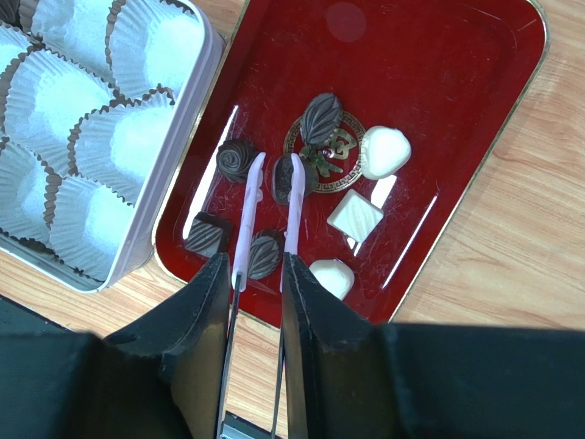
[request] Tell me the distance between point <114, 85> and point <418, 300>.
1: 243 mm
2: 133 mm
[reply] 1: 243 mm
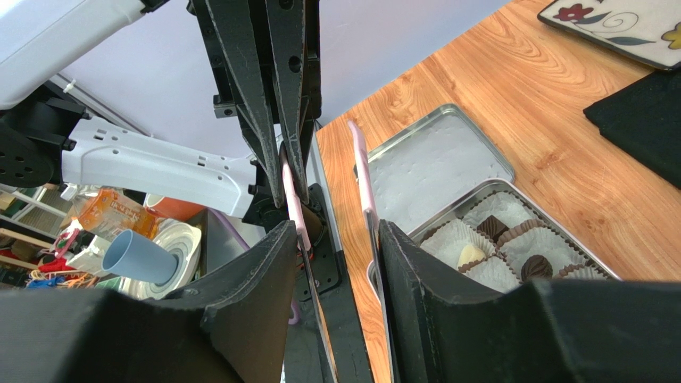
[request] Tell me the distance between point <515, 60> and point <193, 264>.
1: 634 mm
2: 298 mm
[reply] 1: 634 mm
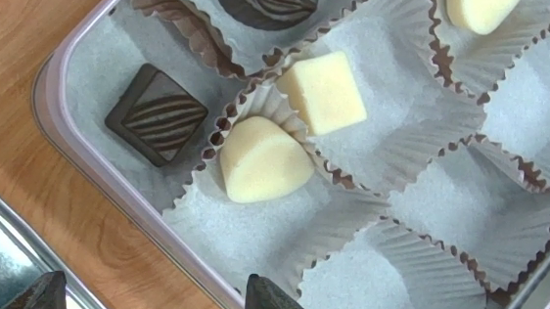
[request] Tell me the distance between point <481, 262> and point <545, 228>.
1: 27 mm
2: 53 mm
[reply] 1: 27 mm
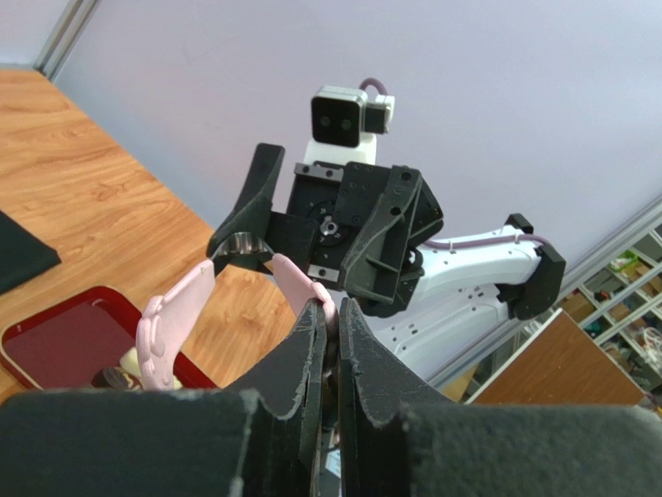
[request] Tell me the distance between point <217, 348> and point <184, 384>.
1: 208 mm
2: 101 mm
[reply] 2: 101 mm
